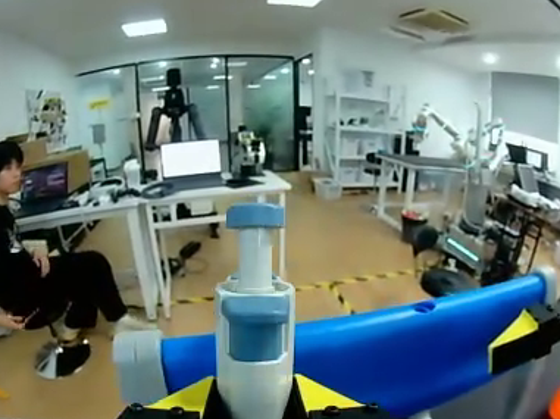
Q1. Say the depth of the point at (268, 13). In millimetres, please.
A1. 3716 millimetres

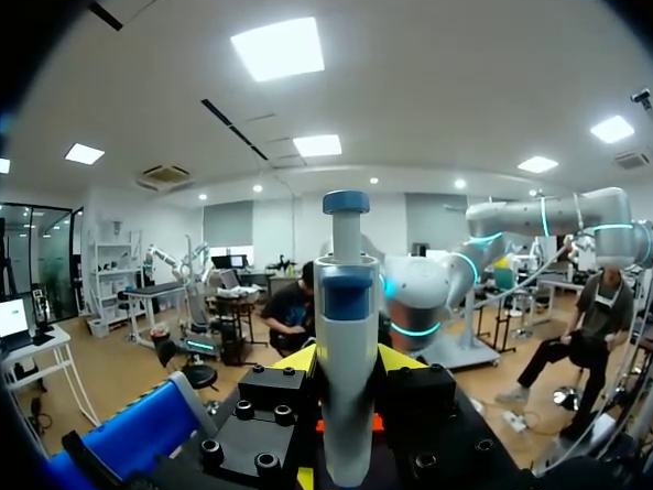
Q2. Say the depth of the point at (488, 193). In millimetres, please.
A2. 4738 millimetres

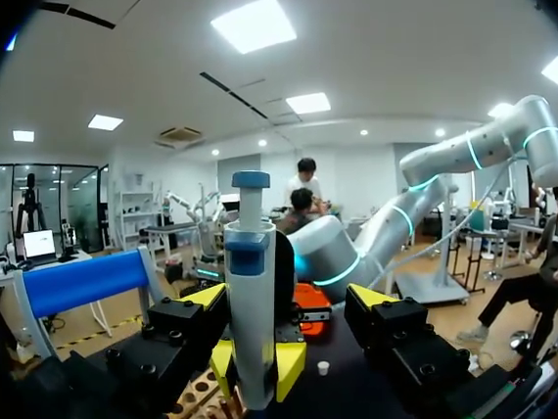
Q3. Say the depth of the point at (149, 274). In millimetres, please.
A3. 329 millimetres

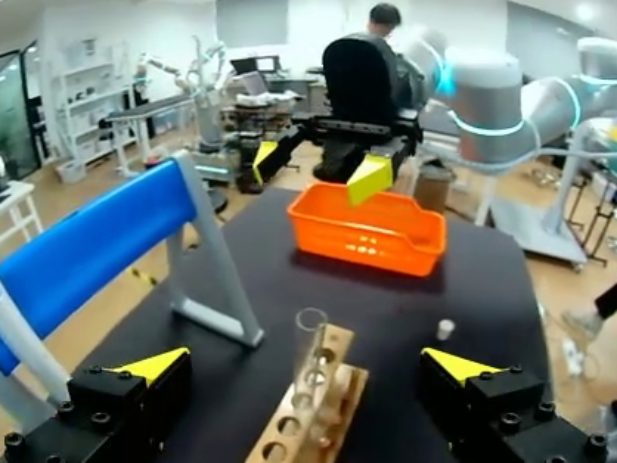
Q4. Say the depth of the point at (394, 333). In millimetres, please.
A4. 445 millimetres

